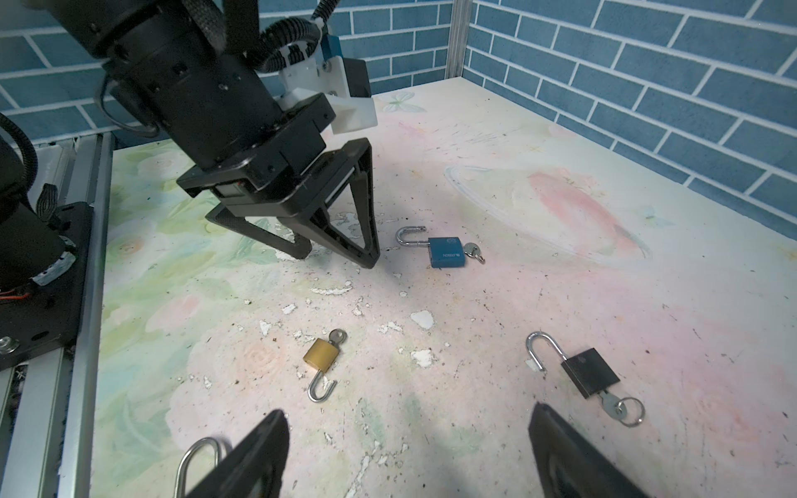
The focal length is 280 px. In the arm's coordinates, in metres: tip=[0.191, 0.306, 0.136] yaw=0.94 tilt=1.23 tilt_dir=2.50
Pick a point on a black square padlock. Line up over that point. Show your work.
Black square padlock: at (588, 372)
Where the gripper would land: (397, 483)
Offset right in the picture ≈ 0.153 m
Offset up in the picture ≈ 0.066 m
Picture right, in the arm's axes = (cos(yaw), sin(yaw)) = (cos(0.94), sin(0.94)) = (0.590, 0.808)
Picture up, in the arm's axes = (-sin(yaw), cos(yaw)) = (-0.808, 0.590)
Move = offset right × picture right + offset up × picture up = 0.153 × (0.590, 0.808) + 0.066 × (-0.808, 0.590) = (0.037, 0.163) m
Target = tip + move = (0.191, 0.306) + (0.037, 0.163) = (0.228, 0.469) m
Distance to move = √(0.037² + 0.163²) = 0.167 m
Already lined up (within 0.02 m)? 0.167 ≥ 0.02, so no
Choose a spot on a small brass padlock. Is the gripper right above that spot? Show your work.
Small brass padlock: at (321, 354)
Where the gripper would land: (397, 483)
Offset right in the picture ≈ -0.062 m
Offset up in the picture ≈ 0.077 m
Picture right, in the arm's axes = (cos(yaw), sin(yaw)) = (cos(0.94), sin(0.94)) = (0.590, 0.808)
Picture up, in the arm's axes = (-sin(yaw), cos(yaw)) = (-0.808, 0.590)
Move = offset right × picture right + offset up × picture up = -0.062 × (0.590, 0.808) + 0.077 × (-0.808, 0.590) = (-0.099, -0.005) m
Target = tip + move = (0.191, 0.306) + (-0.099, -0.005) = (0.092, 0.301) m
Distance to move = √((-0.099)² + (-0.005)²) = 0.099 m
Lined up (within 0.02 m)? 0.099 ≥ 0.02, so no
